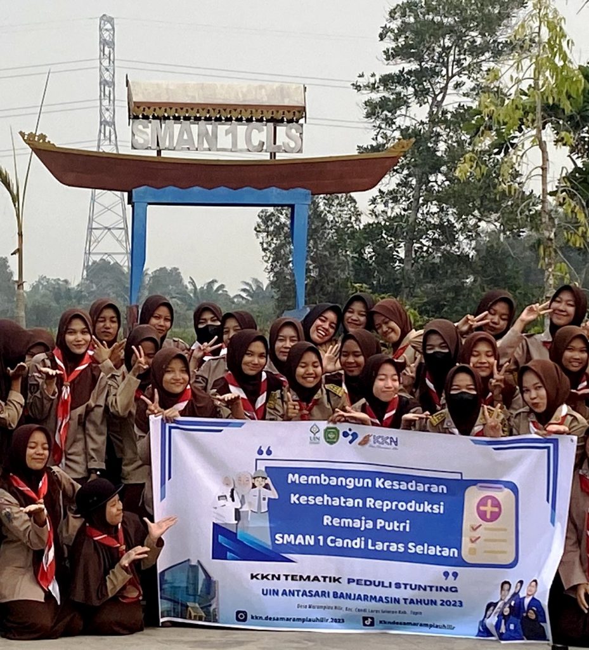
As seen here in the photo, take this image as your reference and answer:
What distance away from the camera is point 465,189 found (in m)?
23.5

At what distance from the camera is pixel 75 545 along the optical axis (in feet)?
18.6

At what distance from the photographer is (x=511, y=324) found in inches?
292

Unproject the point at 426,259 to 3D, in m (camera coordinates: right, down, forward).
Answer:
(2.97, -1.47, 24.75)

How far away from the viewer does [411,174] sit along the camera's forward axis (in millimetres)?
25219

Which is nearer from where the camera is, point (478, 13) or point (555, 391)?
point (555, 391)

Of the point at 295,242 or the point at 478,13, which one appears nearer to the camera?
the point at 295,242

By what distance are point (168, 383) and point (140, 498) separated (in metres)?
0.74

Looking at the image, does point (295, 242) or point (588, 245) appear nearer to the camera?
point (295, 242)

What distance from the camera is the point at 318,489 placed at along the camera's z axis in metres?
5.94

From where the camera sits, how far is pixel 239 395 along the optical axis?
6.25 meters

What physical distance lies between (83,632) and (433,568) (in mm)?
1873

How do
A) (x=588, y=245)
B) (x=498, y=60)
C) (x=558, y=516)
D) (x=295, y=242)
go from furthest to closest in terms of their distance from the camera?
(x=498, y=60) > (x=588, y=245) > (x=295, y=242) > (x=558, y=516)

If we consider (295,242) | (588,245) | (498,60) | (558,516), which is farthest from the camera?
(498,60)

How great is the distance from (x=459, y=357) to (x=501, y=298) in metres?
0.90

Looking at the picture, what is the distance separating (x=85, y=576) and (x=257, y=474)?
105 centimetres

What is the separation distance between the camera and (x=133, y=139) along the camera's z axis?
12312 millimetres

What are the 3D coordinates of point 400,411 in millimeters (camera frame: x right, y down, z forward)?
(607, 496, 6289)

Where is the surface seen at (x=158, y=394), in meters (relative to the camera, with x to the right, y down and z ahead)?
(-0.76, 0.39, 6.18)

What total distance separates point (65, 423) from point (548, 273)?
10.2 meters

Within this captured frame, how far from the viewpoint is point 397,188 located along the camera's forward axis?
25297mm

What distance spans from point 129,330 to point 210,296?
819 inches

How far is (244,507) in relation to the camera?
5.96 meters
